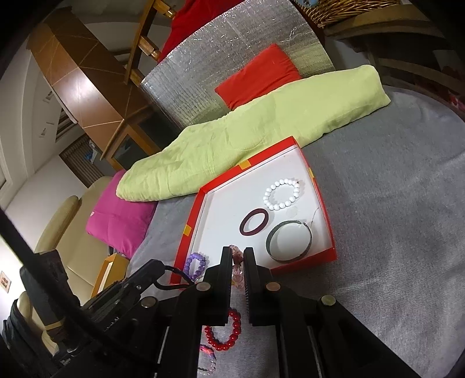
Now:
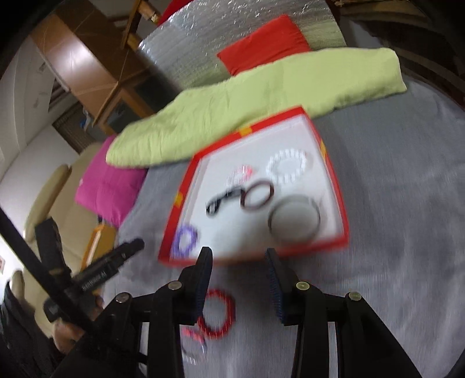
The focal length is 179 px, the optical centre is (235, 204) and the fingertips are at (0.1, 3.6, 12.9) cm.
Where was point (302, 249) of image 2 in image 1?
[295, 264]
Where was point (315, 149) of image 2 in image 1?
[306, 174]
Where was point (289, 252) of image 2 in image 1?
[284, 268]
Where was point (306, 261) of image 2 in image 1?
[301, 276]
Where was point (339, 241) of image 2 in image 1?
[327, 254]
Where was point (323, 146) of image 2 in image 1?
[311, 171]
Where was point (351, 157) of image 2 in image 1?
[339, 178]
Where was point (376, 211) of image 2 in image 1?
[363, 223]
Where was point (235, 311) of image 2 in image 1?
[240, 324]
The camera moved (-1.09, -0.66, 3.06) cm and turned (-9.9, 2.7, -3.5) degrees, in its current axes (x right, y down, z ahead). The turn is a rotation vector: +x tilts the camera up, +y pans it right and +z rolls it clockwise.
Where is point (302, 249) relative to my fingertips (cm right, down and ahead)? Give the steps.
Match in image 1: (295, 264)
Lens distortion: small
Corrected for the turn = (295, 264) rotated by (9.9, -2.7, 3.5) degrees = (281, 234)
Shift in x = 281 - 302 = -21 px
Pixels from centre = 281 - 235 = 46 px
Depth = (focal length * move right - pixels from centre * move ahead) / shift = (179 * (-1.09) - 46 * 3.06) / (-21) = (-195.11 - 140.76) / (-21) = -335.87 / (-21) = 16.0 cm
Right of the camera ≈ 6.4 cm
Down from the camera ≈ 4.3 cm
From the fingertips = (right, down, depth) - fingertips = (6.4, 4.3, 16.0) - (0.1, 3.6, 12.9) = (6.3, 0.7, 3.1) cm
If I closed now, would that point be between the fingertips? no
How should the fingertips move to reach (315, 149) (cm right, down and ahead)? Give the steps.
Match in image 1: (306, 174)
Lens distortion: too large to triangulate
Depth by eye ≈ 23.9 cm
Right of the camera ≈ 11.9 cm
Down from the camera ≈ -8.4 cm
From the fingertips = (right, down, depth) - fingertips = (11.9, -8.4, 23.9) - (0.1, 3.6, 12.9) = (11.8, -12.0, 11.0) cm
If I closed now, would that point be between the fingertips? no
